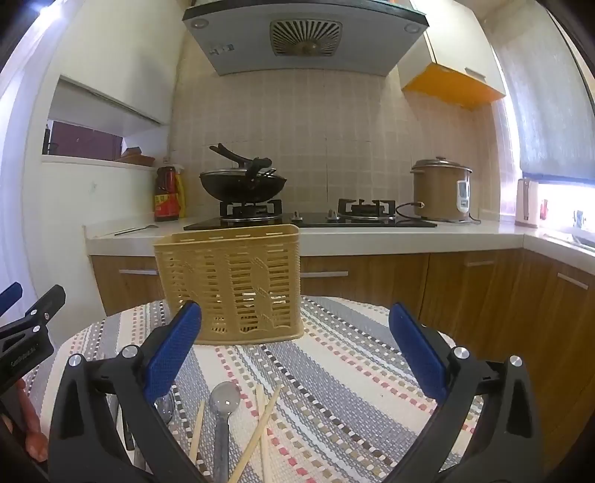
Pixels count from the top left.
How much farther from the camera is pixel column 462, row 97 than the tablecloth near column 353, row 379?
Around 615 millimeters
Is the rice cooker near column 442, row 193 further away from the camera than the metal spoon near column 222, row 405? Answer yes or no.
Yes
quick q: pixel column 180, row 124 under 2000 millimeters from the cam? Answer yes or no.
Yes
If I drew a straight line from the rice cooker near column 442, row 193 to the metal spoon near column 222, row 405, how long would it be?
Around 905 millimeters
